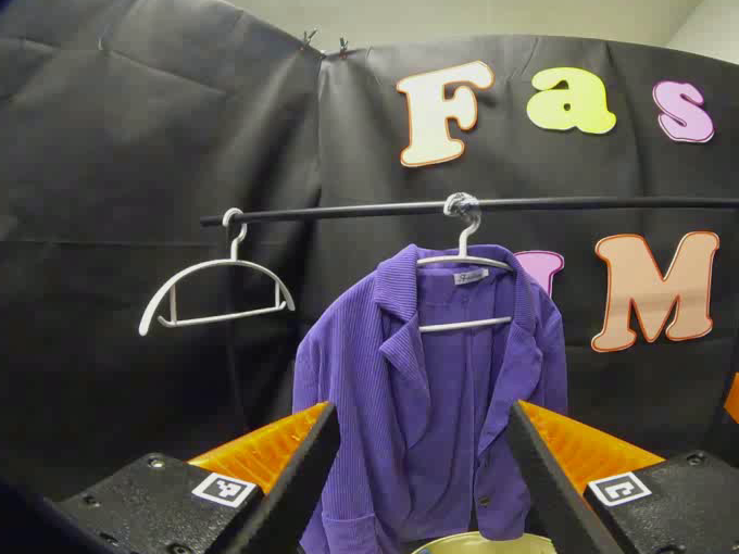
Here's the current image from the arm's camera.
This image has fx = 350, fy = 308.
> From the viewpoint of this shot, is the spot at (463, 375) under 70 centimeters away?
Yes.
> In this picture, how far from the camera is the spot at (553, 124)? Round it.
~66 centimeters.
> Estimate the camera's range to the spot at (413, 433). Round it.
~38 centimeters.
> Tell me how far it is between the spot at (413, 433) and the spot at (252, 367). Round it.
~43 centimeters.
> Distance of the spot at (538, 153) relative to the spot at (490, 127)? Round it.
~14 centimeters.
